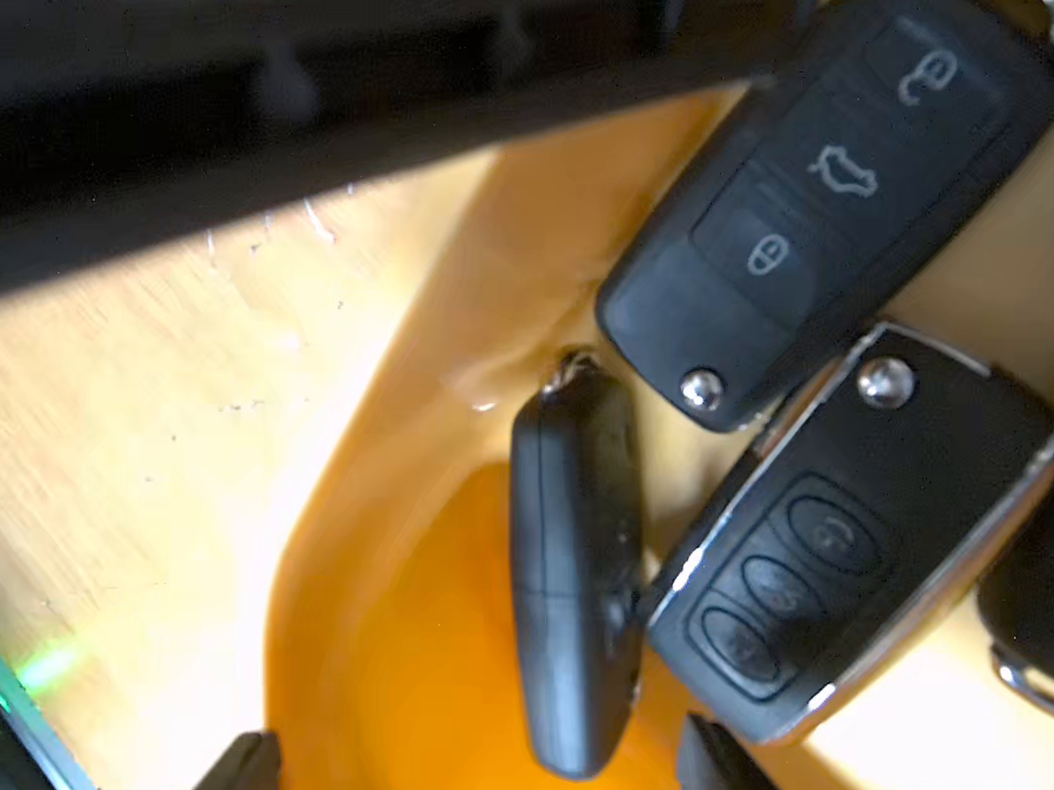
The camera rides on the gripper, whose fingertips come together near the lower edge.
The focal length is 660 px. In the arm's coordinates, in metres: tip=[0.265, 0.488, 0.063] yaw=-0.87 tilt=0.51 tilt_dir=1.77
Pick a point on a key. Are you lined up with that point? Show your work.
Key: pixel (573, 561)
Where the gripper would land: (515, 683)
Offset right in the image ≈ 0.009 m
Offset up in the image ≈ 0.022 m
Image right, in the arm's axes = (cos(yaw), sin(yaw)) = (cos(-0.87), sin(-0.87)) = (0.645, -0.764)
Image up, in the arm's axes = (-sin(yaw), cos(yaw)) = (0.764, 0.645)
Move = offset right * image right + offset up * image up = 0.009 * (0.645, -0.764) + 0.022 * (0.764, 0.645) = (0.023, 0.007) m
New position = tip + move = (0.265, 0.488) + (0.023, 0.007) = (0.288, 0.495) m
Length of the move = sqrt(0.023^2 + 0.007^2) = 0.024 m
Lined up (within 0.02 m)? 0.024 >= 0.02, so no
